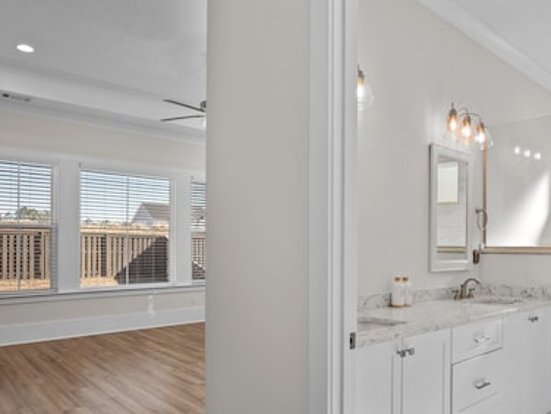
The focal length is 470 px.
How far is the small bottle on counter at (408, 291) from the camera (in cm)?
285.0
